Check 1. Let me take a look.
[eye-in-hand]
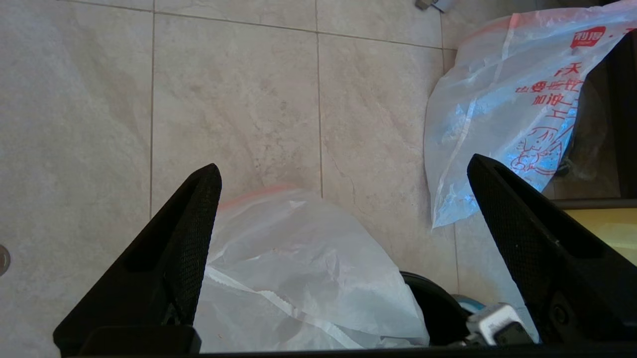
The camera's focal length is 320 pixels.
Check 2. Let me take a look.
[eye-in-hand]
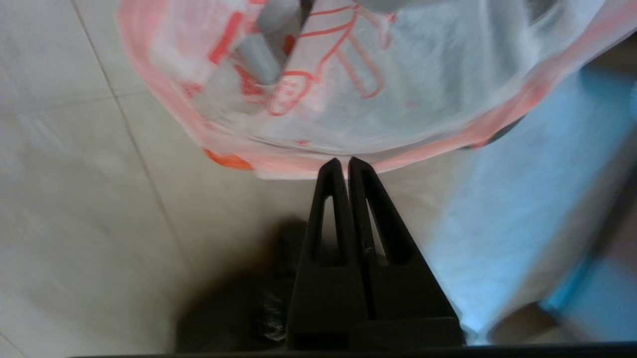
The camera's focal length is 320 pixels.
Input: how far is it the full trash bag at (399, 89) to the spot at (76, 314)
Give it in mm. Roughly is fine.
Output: 640 millimeters.
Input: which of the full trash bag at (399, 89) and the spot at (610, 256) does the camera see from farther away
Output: The spot at (610, 256).
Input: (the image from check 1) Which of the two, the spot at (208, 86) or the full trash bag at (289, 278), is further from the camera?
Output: The spot at (208, 86).
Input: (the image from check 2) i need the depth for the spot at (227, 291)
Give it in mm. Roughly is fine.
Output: 602 millimeters.
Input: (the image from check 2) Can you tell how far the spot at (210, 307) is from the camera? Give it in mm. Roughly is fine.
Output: 559 millimeters.
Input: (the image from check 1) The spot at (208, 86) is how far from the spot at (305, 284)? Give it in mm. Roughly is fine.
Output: 440 millimeters.
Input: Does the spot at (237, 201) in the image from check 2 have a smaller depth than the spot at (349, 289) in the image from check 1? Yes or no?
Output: No.
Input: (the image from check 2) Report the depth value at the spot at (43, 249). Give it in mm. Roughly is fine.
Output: 485 millimeters.
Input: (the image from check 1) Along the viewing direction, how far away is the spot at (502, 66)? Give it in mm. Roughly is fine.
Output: 579 millimeters.
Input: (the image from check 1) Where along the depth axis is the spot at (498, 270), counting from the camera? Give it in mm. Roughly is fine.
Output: 742 millimeters.
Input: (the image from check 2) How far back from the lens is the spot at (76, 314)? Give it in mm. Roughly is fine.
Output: 555 millimeters.
